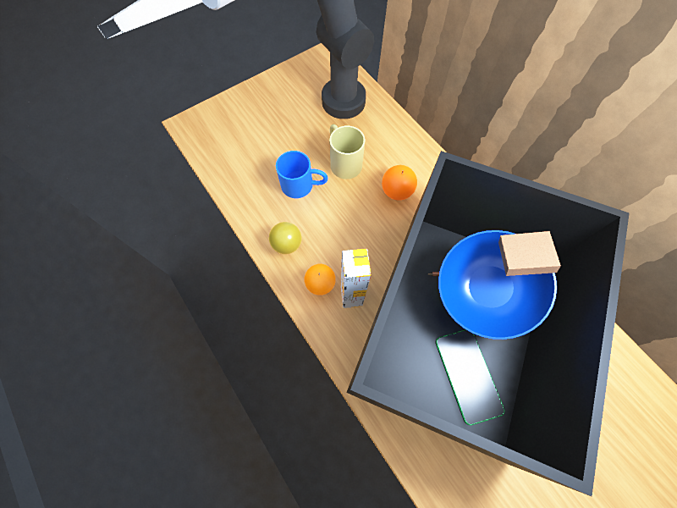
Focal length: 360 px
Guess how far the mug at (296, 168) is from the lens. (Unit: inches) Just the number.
32.6

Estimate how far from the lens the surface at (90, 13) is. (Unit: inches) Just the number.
81.4

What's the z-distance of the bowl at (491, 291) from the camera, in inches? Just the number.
26.0

